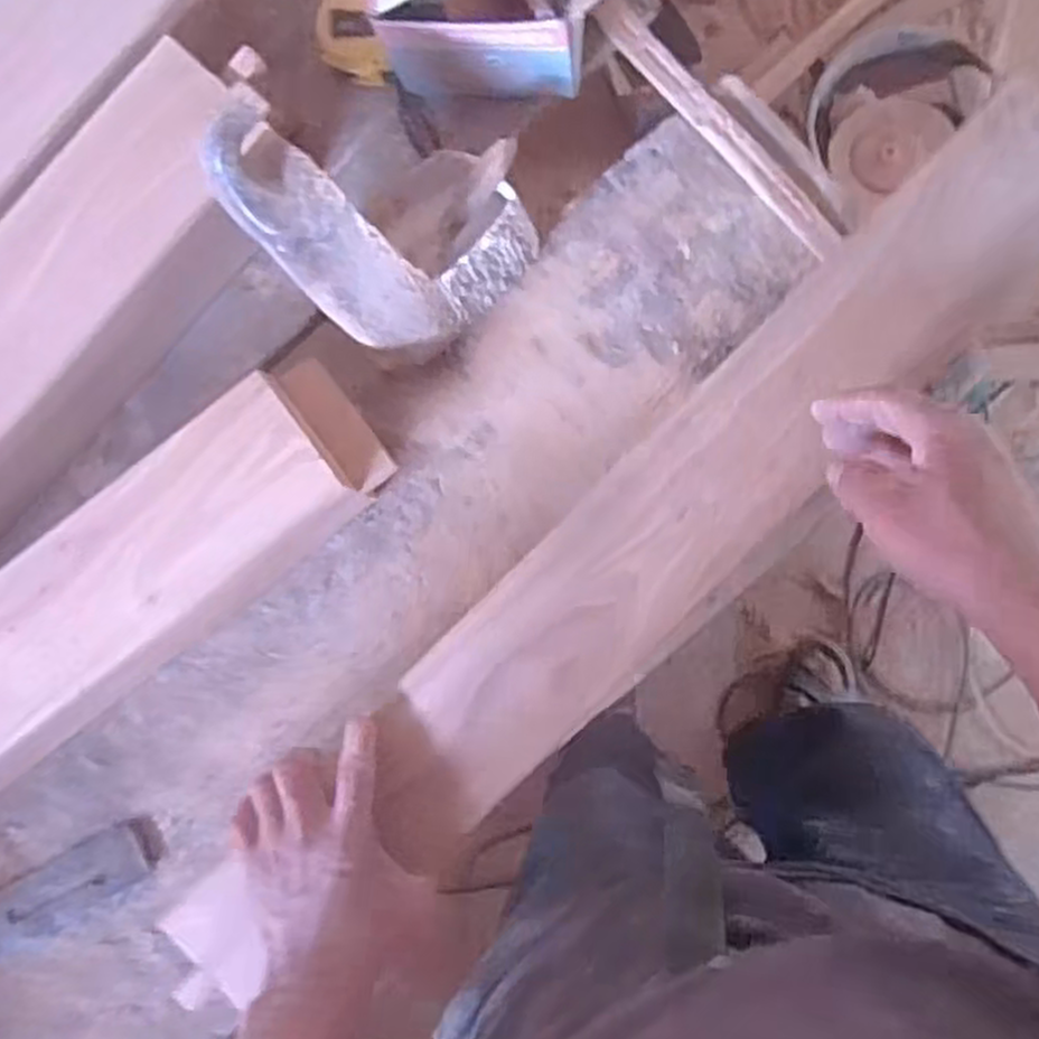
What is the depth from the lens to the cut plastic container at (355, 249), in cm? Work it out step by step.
Edge pixels: (205, 142), (526, 270)
True span parallel to the image plane ≈ 22.5 cm
Span in pixels = √((526 - 205)² + (270 - 142)²) = 346 px
Focal length ≈ 890 px
Distance = focal length × true span / span in pixels = 890 × 22.5 / 346 = 57.9 cm
